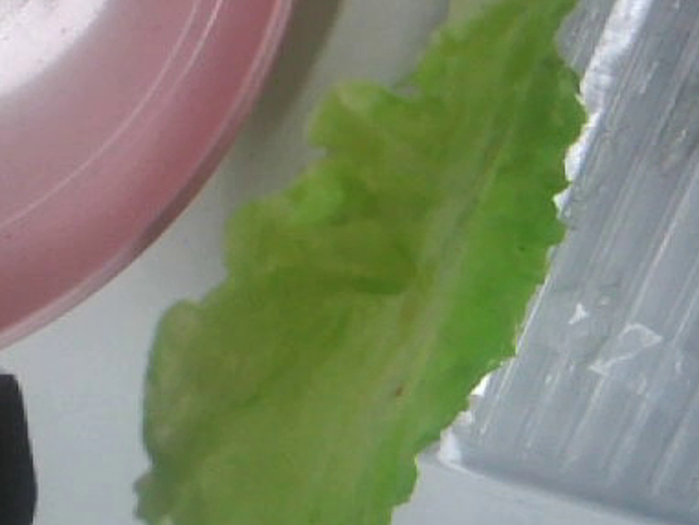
Verify: the lettuce leaf at (367, 331) has smaller depth from the camera than the spot at pixel (582, 481). Yes or no? -> Yes
Let me know the depth of the spot at pixel (30, 311). (in m) No need to be exact. Reply in plain English. -> That's 0.17 m.
Depth-wise, which is further back, the spot at pixel (301, 505) or the spot at pixel (692, 252)? Reply in plain English. -> The spot at pixel (692, 252), by depth.
